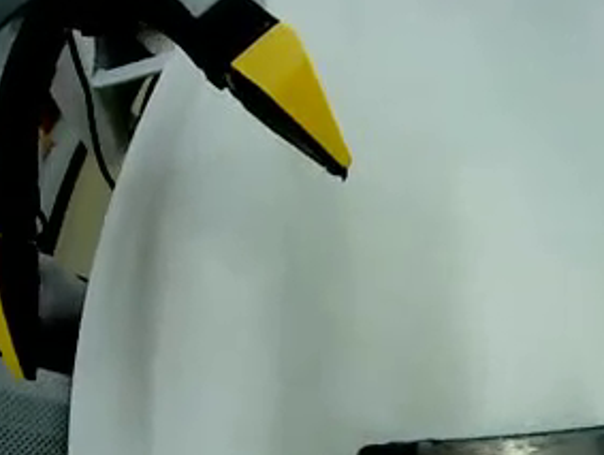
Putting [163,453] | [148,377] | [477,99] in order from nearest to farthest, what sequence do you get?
[163,453]
[148,377]
[477,99]

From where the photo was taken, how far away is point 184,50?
14.0cm

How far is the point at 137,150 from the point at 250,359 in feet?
0.64

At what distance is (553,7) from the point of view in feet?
0.97

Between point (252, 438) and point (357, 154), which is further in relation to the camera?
point (357, 154)

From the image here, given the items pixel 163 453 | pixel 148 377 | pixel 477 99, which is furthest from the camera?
pixel 477 99

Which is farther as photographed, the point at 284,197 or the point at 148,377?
the point at 284,197

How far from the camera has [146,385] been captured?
231 mm

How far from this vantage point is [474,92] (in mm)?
264

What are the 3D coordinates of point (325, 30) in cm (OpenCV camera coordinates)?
(1.0, -15.7, 33.9)

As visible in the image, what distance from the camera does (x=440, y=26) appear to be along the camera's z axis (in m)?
0.31

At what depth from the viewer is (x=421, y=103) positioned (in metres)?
0.27

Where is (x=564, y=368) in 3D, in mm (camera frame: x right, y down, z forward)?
(116, 61, 169)

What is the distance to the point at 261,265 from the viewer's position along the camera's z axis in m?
0.24

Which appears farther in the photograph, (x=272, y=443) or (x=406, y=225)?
(x=406, y=225)

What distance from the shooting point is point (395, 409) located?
185mm

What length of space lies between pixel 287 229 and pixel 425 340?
0.10m

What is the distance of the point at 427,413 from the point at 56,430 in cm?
23.3

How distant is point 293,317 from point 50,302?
23.7 cm

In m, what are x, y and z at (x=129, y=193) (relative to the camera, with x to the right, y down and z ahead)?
(-0.125, -0.028, 0.309)

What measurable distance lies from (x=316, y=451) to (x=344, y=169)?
5.09 inches

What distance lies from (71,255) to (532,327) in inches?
54.36

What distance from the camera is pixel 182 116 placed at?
333 mm
